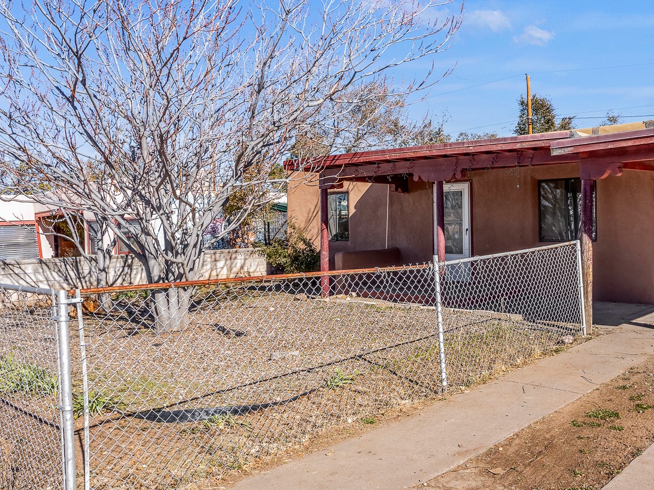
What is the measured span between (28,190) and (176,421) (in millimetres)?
5279

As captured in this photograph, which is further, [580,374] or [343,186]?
[343,186]

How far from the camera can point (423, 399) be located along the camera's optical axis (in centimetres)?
558

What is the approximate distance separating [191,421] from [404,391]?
1831 mm

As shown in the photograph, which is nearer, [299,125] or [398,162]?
[299,125]

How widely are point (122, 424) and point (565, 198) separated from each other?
8602 millimetres

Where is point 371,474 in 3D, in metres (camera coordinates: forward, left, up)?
(3.99, -0.29, -1.42)

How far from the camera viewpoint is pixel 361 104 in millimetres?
10137

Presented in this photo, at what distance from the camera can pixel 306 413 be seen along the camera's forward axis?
5.30 m

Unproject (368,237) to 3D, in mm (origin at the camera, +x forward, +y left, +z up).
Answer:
(14760, -1003, 187)

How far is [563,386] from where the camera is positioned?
18.6ft

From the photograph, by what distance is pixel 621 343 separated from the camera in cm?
737

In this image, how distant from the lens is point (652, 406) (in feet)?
16.3

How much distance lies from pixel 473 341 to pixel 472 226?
5371mm

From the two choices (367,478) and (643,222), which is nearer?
(367,478)

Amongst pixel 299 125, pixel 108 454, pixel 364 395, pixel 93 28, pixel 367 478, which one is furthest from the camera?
pixel 299 125

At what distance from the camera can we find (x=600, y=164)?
8.19 metres

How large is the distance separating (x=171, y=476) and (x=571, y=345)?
509 centimetres

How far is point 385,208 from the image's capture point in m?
14.3

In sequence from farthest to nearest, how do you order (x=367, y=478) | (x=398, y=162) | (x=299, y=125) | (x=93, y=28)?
(x=398, y=162) > (x=299, y=125) > (x=93, y=28) > (x=367, y=478)

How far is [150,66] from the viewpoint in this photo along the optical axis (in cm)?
767

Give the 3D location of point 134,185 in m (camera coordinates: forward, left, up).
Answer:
(8.35, 2.31, 0.74)

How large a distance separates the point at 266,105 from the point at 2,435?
5.20 m
